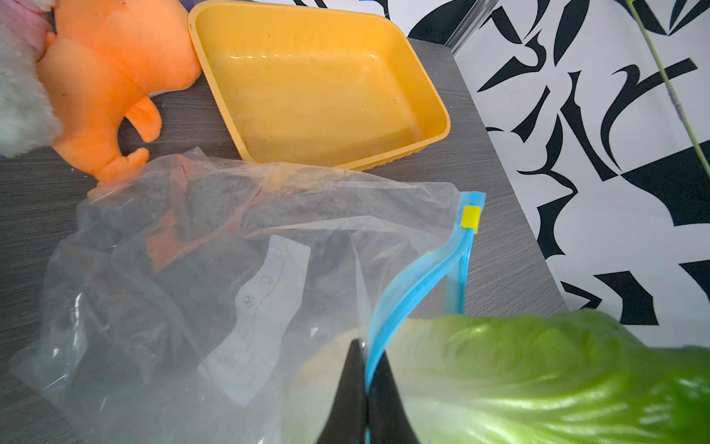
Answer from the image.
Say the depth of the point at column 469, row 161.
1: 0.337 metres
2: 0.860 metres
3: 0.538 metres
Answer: 3: 0.538 metres
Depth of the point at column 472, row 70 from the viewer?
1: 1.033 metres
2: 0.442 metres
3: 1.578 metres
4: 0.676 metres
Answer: 4: 0.676 metres
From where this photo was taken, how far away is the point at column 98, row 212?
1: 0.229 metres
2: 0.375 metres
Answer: 1: 0.229 metres
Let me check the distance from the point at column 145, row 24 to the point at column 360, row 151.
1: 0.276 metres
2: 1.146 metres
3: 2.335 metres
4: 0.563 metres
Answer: 1: 0.276 metres
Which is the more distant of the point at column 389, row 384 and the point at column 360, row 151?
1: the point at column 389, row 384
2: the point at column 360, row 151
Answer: 2: the point at column 360, row 151
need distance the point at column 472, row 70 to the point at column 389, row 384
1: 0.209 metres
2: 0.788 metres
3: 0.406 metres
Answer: 2: 0.788 metres
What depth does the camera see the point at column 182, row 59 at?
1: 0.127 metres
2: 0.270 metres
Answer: 2: 0.270 metres
